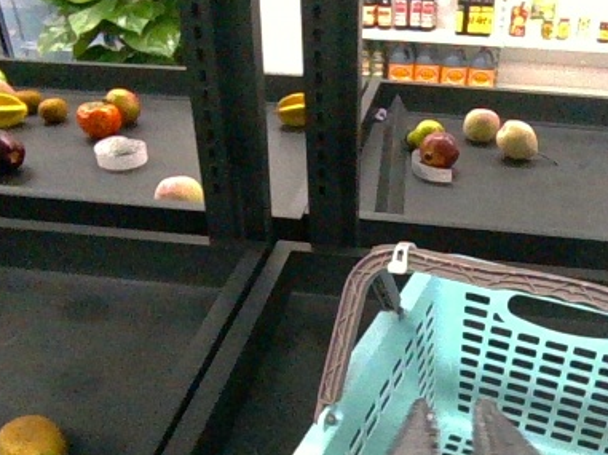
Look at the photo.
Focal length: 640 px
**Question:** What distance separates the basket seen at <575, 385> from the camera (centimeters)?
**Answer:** 60.9 centimeters

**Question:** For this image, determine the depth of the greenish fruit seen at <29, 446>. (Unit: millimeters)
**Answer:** 652 millimeters

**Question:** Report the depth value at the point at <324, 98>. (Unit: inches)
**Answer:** 33.4 inches

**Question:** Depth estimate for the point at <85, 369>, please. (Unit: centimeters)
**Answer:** 81.4 centimeters

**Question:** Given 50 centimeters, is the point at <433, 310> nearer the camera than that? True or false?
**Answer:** false

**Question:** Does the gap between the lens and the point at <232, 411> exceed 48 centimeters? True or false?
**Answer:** true

